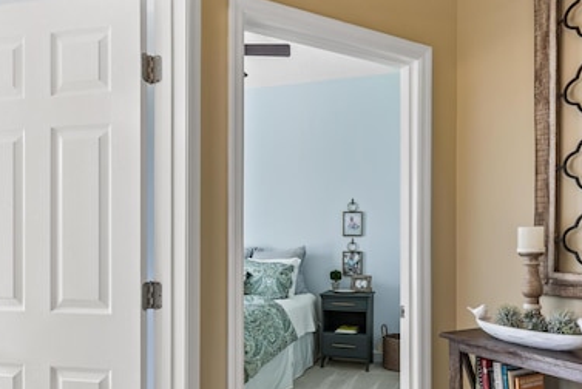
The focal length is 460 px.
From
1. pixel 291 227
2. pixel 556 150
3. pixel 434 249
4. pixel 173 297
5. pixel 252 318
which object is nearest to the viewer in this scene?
pixel 173 297

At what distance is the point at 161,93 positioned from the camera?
156cm

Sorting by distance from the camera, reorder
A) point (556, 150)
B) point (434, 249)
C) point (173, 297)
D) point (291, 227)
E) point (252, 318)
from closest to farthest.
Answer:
point (173, 297), point (556, 150), point (434, 249), point (252, 318), point (291, 227)

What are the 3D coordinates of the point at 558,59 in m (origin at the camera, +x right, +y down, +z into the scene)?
(1.01, -0.50, 1.77)

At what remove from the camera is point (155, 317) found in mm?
1499

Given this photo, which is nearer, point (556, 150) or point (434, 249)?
point (556, 150)

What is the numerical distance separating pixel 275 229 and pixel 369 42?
3.58 metres

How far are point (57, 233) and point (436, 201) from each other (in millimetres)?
1559

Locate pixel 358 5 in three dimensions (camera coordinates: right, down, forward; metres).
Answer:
(0.29, -0.78, 2.00)

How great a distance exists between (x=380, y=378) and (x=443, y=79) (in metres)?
2.95

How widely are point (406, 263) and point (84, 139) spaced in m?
1.40

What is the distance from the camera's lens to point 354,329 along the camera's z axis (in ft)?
14.7

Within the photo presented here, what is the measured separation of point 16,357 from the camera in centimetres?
152

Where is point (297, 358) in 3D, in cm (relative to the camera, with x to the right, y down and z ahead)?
(6, 156, 415)

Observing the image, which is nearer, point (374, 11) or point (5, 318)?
point (5, 318)

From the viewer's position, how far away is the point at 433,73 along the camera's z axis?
212 centimetres

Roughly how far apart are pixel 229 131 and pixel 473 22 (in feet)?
4.16

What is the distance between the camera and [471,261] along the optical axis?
2055 millimetres

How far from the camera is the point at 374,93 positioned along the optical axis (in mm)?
5065

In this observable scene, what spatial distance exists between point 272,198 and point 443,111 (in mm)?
3422

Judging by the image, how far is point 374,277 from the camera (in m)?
4.87

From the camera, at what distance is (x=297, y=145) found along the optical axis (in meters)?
5.37

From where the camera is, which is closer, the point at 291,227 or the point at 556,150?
the point at 556,150
